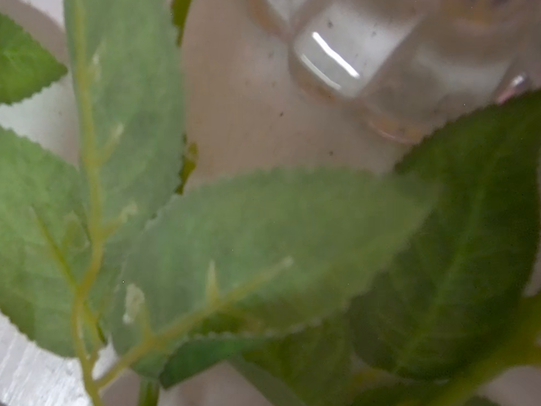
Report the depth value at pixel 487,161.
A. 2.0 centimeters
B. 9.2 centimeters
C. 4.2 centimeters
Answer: B
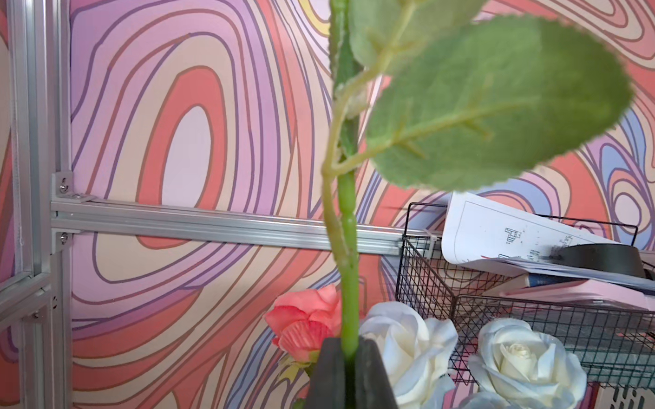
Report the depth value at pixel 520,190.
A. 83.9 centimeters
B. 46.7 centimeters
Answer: B
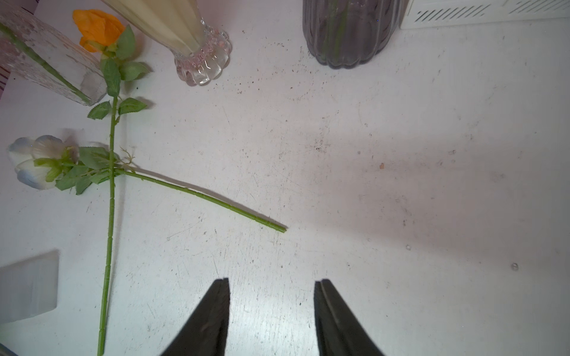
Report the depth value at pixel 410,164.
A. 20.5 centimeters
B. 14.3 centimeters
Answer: A
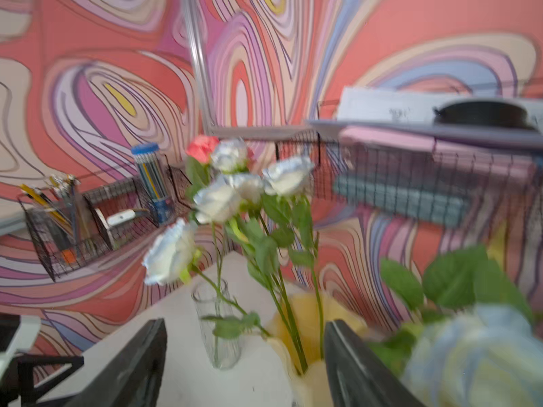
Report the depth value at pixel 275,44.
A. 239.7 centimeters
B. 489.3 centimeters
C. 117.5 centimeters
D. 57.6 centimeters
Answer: D
